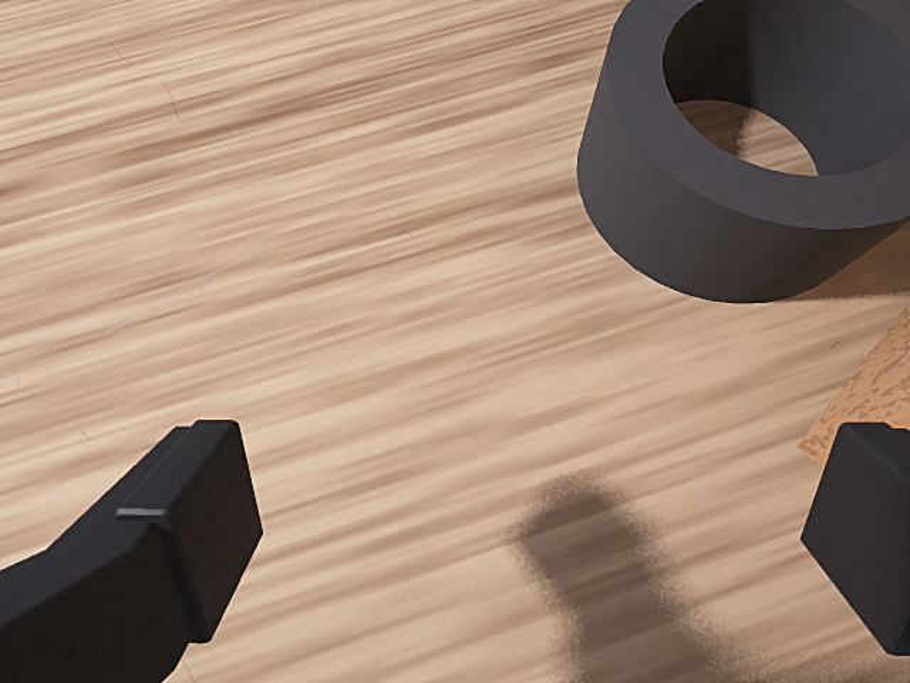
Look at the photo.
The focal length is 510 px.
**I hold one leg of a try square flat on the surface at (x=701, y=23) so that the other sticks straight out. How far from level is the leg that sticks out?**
0 deg

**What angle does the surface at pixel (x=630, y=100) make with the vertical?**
90 deg

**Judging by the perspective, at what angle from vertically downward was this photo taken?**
20 deg

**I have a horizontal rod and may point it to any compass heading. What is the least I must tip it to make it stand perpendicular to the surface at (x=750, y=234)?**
0 deg

